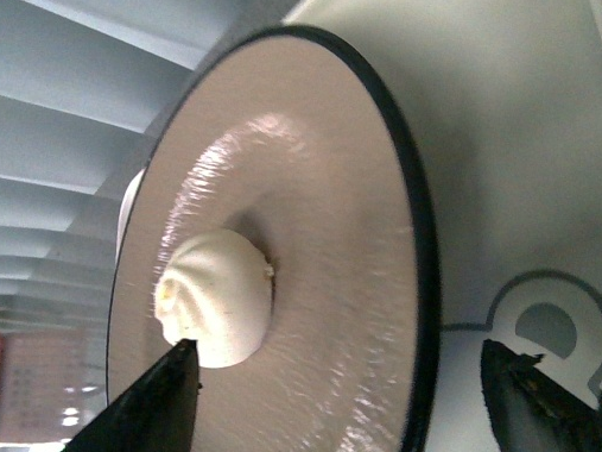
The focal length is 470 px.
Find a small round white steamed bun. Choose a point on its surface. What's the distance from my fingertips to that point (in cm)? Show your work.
Where the fingertips would meet: pixel (328, 354), depth ≈ 10.0 cm
Small round white steamed bun: pixel (213, 295), depth ≈ 17.4 cm
Ahead = object depth - fingertip depth = 17.4 - 10.0 = 7.4 cm
Right of the fingertips ≈ -3.7 cm
Down from the fingertips ≈ -0.5 cm
Distance = √(ahead² + right² + down²) = √(7.4² + (-3.7)² + (-0.5)²) = 8.3 cm
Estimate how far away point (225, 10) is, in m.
0.324
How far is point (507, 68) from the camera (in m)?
0.134
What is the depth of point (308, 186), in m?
0.179
